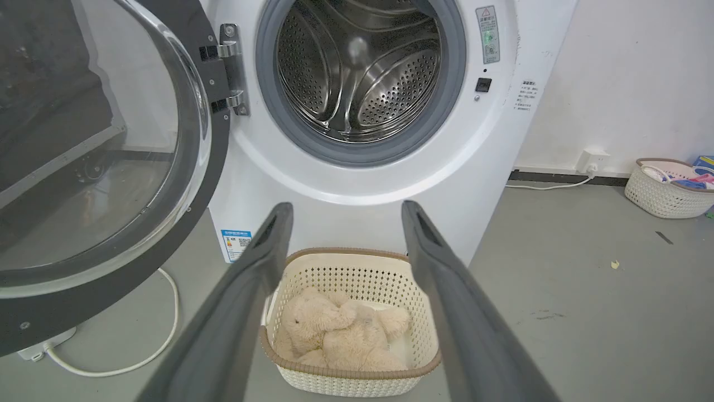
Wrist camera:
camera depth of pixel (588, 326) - 61.4 cm
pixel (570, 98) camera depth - 95.3 cm
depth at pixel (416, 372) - 37.7 cm
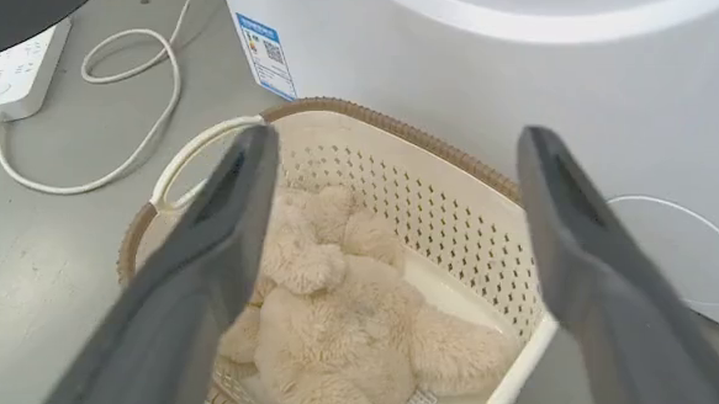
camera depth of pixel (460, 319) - 48.8 cm
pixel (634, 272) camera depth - 7.9 cm
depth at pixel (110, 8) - 99.1 cm
